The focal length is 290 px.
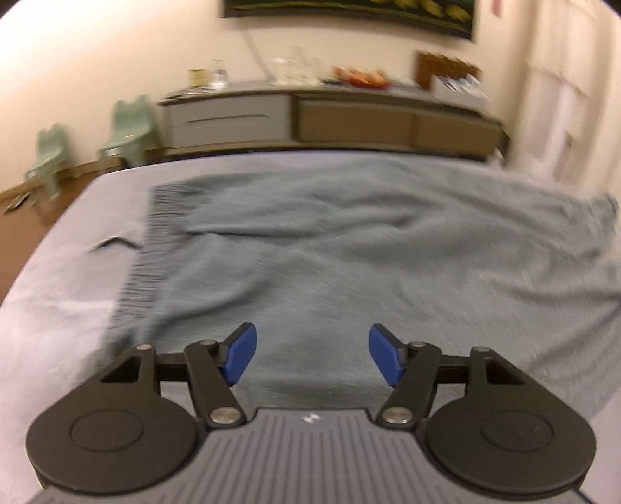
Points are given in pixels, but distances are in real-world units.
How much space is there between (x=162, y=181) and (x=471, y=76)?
61.43 inches

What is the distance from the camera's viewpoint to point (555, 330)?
0.213 meters

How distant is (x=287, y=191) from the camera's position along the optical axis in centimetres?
36.6

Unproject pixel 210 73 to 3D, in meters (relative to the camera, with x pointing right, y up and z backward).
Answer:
(-0.550, 1.022, -1.231)

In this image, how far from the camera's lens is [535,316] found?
0.228m

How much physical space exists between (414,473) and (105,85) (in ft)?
6.705

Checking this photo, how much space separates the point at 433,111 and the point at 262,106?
2.547 feet

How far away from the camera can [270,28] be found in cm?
110.7

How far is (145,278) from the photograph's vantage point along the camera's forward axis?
0.250 meters

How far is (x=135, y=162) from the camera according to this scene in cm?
123.7

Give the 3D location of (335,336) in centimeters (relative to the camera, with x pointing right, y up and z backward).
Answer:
(1.7, -5.4, -21.6)

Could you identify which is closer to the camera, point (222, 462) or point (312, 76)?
point (222, 462)

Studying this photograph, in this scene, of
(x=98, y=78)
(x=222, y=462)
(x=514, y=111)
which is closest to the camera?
(x=222, y=462)

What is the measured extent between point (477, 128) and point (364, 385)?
1450 mm

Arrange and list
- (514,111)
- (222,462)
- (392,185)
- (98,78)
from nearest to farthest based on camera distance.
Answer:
1. (222,462)
2. (392,185)
3. (98,78)
4. (514,111)

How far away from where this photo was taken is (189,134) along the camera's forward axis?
1.190 meters

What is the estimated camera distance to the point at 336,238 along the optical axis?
29.4 centimetres

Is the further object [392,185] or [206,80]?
[206,80]

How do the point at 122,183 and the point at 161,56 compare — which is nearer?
the point at 122,183

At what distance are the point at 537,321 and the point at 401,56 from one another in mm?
1556

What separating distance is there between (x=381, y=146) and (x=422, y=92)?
0.396 m

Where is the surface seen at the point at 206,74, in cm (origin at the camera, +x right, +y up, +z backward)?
(-56.4, 100.0, -120.9)

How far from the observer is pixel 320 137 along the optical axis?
121.5cm
